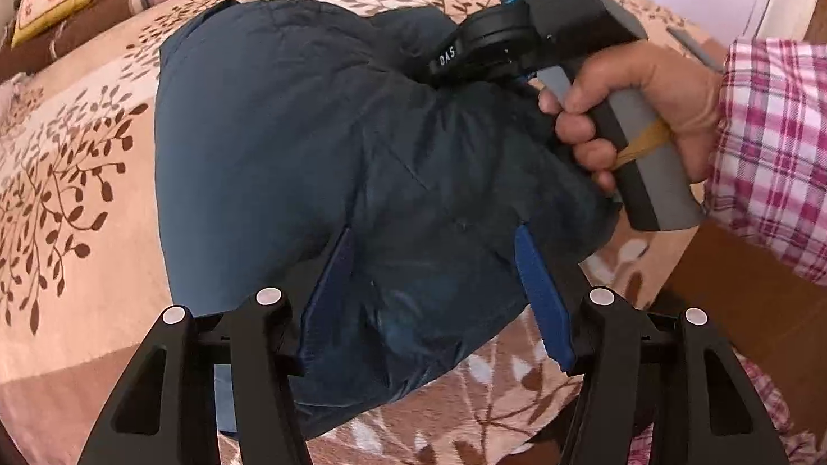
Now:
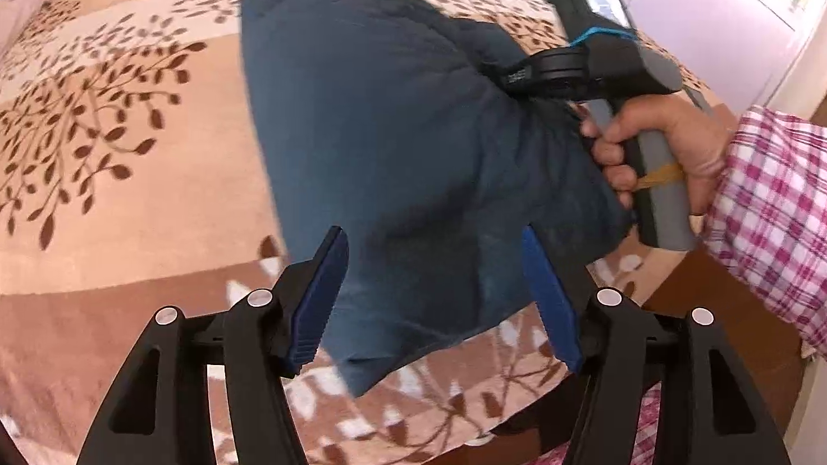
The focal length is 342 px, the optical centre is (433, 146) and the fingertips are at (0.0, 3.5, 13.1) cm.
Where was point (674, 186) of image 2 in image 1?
[663, 151]
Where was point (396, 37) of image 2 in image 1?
[280, 48]
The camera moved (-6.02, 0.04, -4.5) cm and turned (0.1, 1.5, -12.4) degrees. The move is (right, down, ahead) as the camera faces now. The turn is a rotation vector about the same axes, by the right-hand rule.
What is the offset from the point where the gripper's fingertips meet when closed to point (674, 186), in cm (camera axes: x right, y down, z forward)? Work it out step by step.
Same point in image 1: (663, 151)
Lens distortion: too large to triangulate
Estimated depth ~ 18.9 cm
Right of the camera ~ 16.3 cm
Down from the camera ~ 2.7 cm
From the fingertips = (right, down, depth) - fingertips = (16.3, 2.7, 18.9) - (0.0, 3.5, 13.1) = (16.3, -0.8, 5.8) cm
If I closed now, would that point be between the fingertips? no
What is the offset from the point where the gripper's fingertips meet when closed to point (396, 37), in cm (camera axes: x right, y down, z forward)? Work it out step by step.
Same point in image 1: (280, 48)
Lens distortion: too large to triangulate
Estimated depth ~ 21.9 cm
Right of the camera ~ -2.5 cm
Down from the camera ~ -7.3 cm
From the fingertips = (right, down, depth) - fingertips = (-2.5, -7.3, 21.9) - (0.0, 3.5, 13.1) = (-2.5, -10.8, 8.8) cm
If I closed now, would that point be between the fingertips? no
